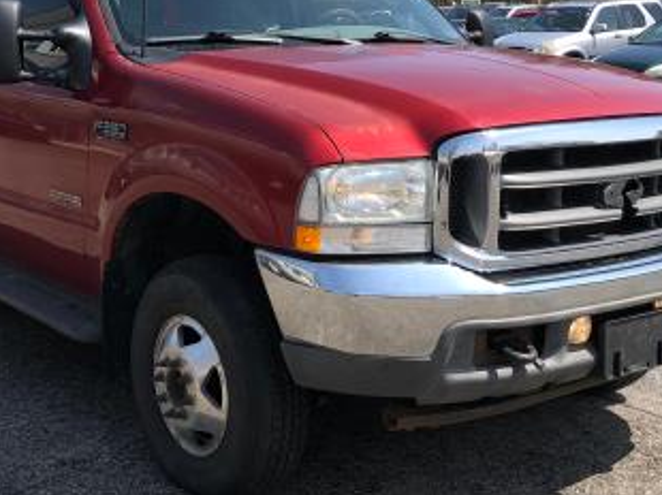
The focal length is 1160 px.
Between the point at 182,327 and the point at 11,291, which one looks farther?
the point at 11,291

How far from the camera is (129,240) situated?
3.94m

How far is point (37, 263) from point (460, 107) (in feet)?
6.77

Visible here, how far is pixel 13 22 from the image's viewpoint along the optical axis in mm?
3934

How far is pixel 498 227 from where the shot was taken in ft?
10.8

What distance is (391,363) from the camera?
10.5 feet

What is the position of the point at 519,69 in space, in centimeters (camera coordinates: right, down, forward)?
(63, -60, 389)

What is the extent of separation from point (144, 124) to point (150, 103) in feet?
0.24

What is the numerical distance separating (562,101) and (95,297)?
6.06ft

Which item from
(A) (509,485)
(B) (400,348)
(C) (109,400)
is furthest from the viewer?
(C) (109,400)

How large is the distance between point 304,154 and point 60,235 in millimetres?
1522

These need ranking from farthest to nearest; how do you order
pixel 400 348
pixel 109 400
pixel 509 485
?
pixel 109 400 → pixel 509 485 → pixel 400 348

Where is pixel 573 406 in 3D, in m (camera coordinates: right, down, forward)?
(0.97, 0.64, 4.77)

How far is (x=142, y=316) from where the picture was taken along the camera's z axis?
3796 millimetres

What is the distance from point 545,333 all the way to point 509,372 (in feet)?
0.54

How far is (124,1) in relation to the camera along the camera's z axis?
426 cm

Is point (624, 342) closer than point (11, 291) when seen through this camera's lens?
Yes

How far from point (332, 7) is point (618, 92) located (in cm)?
141

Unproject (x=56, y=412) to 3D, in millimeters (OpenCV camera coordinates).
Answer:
(-1082, 652, 4563)

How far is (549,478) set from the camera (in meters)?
4.04

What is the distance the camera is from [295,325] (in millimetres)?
3262

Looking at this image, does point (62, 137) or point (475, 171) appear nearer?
point (475, 171)

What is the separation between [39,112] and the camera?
435 centimetres
